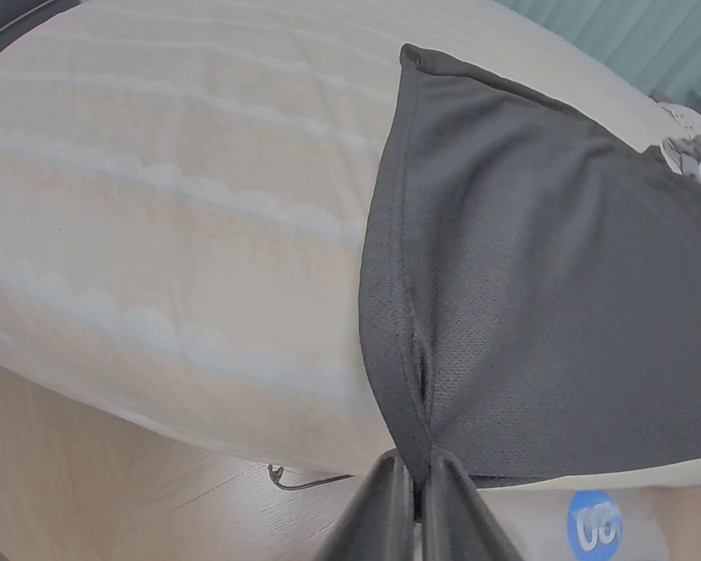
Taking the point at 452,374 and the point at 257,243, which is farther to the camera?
the point at 257,243

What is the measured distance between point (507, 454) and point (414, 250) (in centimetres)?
10.8

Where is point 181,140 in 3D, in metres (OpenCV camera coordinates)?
(-0.104, -0.083, 0.175)

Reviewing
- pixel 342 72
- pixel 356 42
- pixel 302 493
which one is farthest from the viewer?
pixel 302 493

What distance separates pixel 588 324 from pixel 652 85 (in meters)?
2.059

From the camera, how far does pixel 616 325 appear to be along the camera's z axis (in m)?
0.155

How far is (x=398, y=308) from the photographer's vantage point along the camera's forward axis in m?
0.127

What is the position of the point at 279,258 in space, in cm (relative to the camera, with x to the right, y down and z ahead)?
(-3.4, -1.0, 15.0)

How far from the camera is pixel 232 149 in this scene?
0.589ft

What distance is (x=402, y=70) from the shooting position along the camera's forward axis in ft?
0.882

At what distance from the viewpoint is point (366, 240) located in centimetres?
15.1

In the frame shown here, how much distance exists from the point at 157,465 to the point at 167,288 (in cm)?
46.2

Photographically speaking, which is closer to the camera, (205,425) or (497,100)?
(205,425)

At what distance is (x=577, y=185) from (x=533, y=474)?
22.5cm

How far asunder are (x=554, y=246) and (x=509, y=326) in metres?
0.074

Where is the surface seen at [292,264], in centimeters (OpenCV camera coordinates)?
(-2.7, -0.8, 15.0)

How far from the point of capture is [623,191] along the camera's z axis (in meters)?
0.229

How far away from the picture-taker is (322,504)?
17.48 inches

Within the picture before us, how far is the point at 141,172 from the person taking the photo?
15.9cm

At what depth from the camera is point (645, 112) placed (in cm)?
60.3

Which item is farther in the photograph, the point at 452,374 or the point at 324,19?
the point at 324,19

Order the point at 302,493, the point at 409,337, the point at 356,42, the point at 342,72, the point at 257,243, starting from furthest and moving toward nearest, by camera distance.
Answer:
the point at 302,493 → the point at 356,42 → the point at 342,72 → the point at 257,243 → the point at 409,337

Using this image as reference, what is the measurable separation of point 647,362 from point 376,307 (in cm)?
18.8
